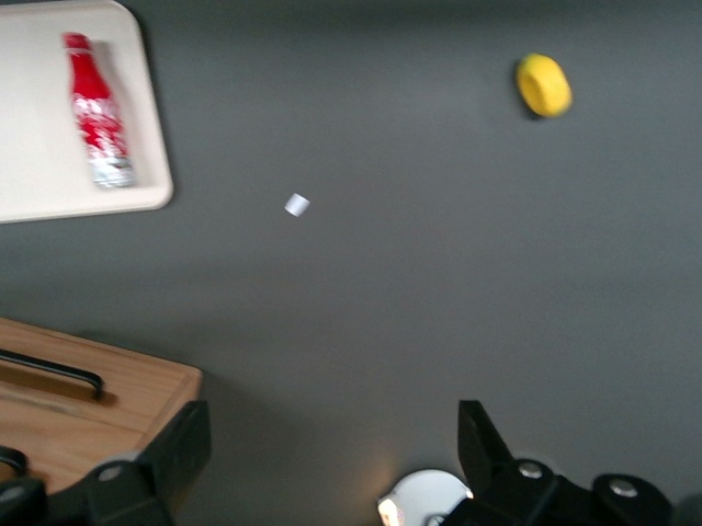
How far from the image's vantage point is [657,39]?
0.586m

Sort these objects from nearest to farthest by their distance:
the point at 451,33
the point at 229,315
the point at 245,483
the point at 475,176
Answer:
the point at 451,33 → the point at 475,176 → the point at 229,315 → the point at 245,483

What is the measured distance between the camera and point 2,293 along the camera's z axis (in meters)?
0.642

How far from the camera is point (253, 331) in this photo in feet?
2.226

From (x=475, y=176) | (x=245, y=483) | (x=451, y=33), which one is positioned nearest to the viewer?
(x=451, y=33)

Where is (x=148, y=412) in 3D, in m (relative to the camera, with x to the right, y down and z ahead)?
(-0.283, 0.203, 0.572)

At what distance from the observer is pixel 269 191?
0.616 m

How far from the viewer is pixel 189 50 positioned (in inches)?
22.07

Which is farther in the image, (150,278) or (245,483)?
(245,483)

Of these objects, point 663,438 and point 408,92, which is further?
point 663,438

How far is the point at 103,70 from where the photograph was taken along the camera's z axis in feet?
1.846

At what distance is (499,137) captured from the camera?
2.009 feet

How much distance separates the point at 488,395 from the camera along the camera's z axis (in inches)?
28.98

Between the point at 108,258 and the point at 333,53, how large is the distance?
0.447 meters

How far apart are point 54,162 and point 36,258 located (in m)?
0.150

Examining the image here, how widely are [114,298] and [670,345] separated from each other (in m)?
0.929

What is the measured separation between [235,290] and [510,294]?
43.9cm

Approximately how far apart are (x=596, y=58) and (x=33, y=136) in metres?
0.794

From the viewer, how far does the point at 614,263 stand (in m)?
0.678

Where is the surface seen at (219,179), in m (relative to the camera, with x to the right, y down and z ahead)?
(-0.196, -0.122, 0.608)

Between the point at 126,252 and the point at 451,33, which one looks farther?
the point at 126,252

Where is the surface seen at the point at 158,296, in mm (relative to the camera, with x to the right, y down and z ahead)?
(-307, 51, 654)

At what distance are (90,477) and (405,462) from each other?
74.4 cm
